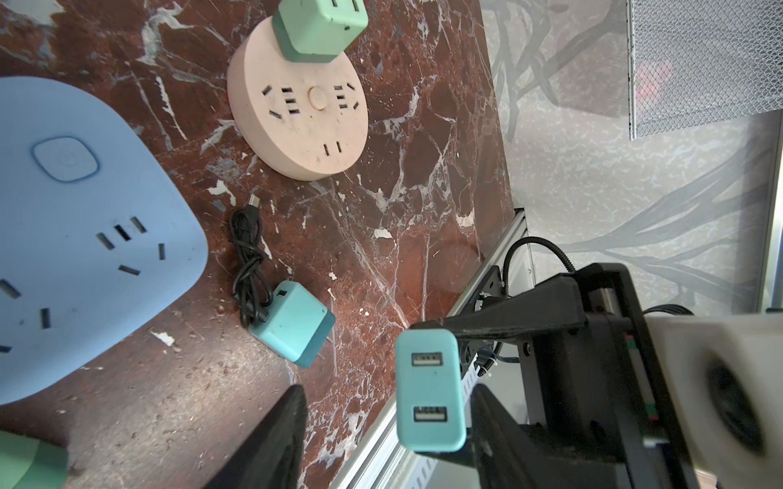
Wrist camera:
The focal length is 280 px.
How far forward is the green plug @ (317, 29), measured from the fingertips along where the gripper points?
~13.2cm
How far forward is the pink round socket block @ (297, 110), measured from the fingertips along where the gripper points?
~14.5cm
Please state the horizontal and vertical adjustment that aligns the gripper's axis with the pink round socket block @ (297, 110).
left: 6.1cm, up: 7.9cm
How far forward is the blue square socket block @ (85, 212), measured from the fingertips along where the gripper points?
~4.7cm
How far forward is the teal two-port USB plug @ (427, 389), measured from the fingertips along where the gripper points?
~0.9cm
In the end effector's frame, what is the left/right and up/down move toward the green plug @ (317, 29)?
left: 3.9cm, up: 12.0cm
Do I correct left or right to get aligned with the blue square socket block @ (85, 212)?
left
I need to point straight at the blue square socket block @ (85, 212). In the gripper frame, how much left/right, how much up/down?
left: 12.4cm, up: 4.8cm
